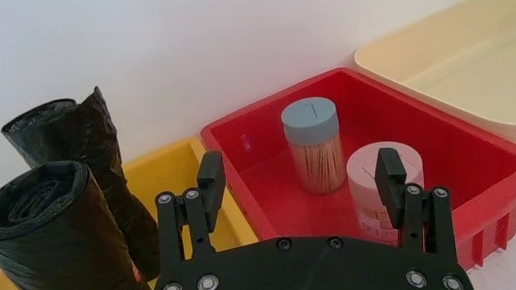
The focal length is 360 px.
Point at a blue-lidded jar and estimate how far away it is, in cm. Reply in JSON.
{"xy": [311, 145], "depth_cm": 31.8}
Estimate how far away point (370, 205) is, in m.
0.239
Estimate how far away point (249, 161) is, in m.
0.408
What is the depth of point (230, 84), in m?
0.400
